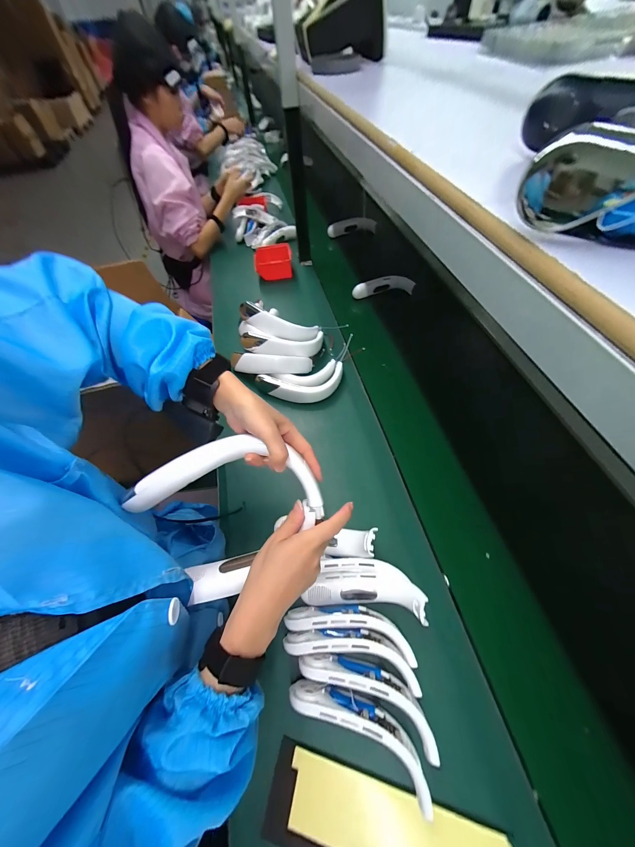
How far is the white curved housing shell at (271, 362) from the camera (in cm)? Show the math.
Endpoints: (231, 362), (312, 369)
Actual span ≈ 20.7 cm
Apparent span = √((312 - 231)² + (369 - 362)²) = 81 px
Focal length ≈ 270 px
Distance from the camera = focal length × actual span / apparent span = 270 × 20.7 / 81 = 69.0 cm
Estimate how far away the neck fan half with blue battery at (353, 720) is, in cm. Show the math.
Endpoints: (289, 689), (433, 809)
Actual span ≈ 25.8 cm
Apparent span = √((433 - 289)² + (809 - 689)²) = 187 px
Distance from the camera = focal length × actual span / apparent span = 270 × 25.8 / 187 = 37.3 cm
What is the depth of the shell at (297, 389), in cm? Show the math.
Endpoints: (258, 388), (343, 371)
Actual span ≈ 22.1 cm
Apparent span = √((343 - 258)² + (388 - 371)²) = 87 px
Distance from the camera = focal length × actual span / apparent span = 270 × 22.1 / 87 = 68.6 cm
